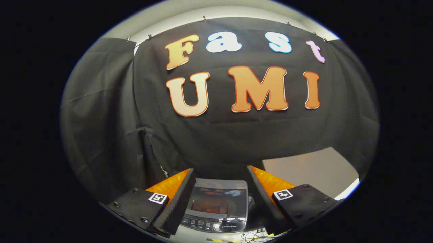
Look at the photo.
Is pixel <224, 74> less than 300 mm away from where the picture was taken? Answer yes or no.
No.
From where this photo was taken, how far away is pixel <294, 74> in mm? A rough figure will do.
563 mm.
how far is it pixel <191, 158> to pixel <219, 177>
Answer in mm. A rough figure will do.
339 mm.
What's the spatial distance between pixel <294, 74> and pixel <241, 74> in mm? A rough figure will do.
392 mm.
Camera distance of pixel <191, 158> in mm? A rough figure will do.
925 mm.
